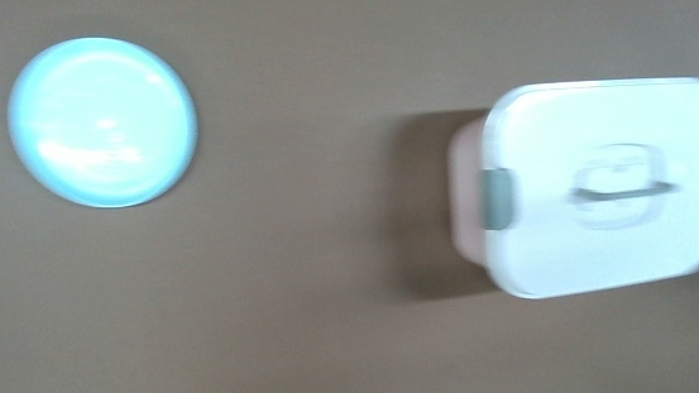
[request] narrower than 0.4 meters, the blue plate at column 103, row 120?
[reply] Yes.
